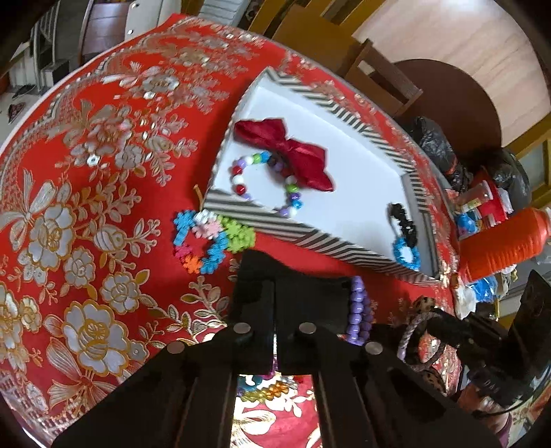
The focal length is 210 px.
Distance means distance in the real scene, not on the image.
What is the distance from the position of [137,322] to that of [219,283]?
0.065 m

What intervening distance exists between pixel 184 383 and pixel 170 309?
7.7 centimetres

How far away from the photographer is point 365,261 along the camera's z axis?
0.635 ft

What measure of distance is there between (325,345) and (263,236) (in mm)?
115

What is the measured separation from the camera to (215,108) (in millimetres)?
204

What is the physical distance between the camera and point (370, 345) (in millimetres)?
64

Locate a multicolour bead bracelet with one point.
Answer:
(265, 184)

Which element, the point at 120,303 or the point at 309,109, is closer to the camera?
the point at 120,303

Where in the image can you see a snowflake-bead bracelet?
(210, 241)

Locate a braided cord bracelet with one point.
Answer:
[411, 336]

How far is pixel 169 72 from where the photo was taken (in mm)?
195

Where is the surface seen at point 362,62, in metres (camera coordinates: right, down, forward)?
(0.379, -0.741, 0.652)

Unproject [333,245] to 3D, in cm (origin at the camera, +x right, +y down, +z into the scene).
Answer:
(4.7, 1.2, 17.1)

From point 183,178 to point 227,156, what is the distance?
0.154 feet

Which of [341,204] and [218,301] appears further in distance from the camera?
[341,204]

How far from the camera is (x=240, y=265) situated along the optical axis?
135 millimetres

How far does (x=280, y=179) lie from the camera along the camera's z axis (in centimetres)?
20.2

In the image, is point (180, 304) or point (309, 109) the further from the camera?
point (309, 109)

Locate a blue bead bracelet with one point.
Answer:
(406, 253)

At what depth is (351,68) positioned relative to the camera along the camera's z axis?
0.667 metres

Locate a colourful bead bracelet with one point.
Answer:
(265, 387)

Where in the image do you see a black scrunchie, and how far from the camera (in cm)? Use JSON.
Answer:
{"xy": [403, 220], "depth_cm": 28.7}

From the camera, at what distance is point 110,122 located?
13.8 cm
